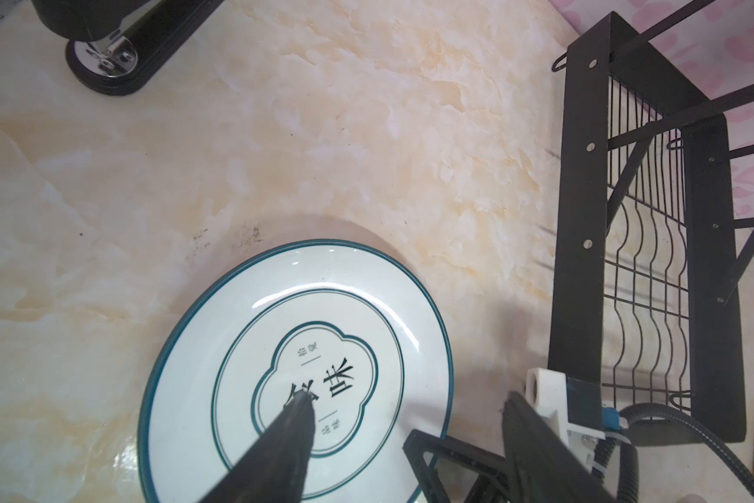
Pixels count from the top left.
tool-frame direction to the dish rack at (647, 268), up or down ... down
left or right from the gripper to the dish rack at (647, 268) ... right
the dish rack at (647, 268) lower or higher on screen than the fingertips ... higher
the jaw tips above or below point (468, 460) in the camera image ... above
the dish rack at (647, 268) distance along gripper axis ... 0.265 meters
